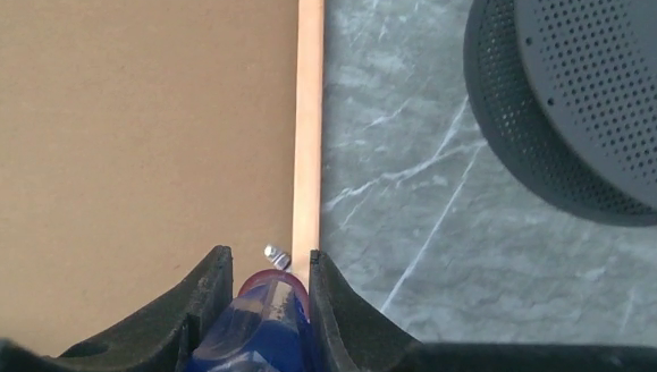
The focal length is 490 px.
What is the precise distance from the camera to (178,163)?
26.9 centimetres

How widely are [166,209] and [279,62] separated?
0.106 m

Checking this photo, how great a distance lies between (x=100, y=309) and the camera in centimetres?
25.4

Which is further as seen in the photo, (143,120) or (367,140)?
(367,140)

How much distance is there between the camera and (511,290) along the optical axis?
293mm

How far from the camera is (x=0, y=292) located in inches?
9.78

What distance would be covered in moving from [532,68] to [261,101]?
14.0 cm

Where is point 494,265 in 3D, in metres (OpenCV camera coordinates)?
(0.096, 0.047, 0.293)

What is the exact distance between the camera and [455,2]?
307 millimetres

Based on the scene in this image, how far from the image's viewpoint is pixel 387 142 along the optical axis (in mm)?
293

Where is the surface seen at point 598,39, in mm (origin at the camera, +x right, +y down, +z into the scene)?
(126, -69, 241)

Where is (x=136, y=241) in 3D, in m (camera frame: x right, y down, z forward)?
(-0.105, 0.030, 0.260)

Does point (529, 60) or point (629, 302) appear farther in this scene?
point (629, 302)

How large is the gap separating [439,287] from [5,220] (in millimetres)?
245

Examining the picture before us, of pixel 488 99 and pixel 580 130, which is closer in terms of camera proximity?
pixel 580 130

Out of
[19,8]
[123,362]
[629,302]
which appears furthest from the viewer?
[629,302]

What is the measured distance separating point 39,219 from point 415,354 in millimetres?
275

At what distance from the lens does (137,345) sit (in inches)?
2.90

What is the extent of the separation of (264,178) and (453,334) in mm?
140

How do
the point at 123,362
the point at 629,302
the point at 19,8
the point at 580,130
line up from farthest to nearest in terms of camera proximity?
the point at 629,302, the point at 19,8, the point at 580,130, the point at 123,362

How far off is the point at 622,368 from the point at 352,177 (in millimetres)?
255

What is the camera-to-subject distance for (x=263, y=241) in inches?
10.58

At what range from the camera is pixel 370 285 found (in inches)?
11.16
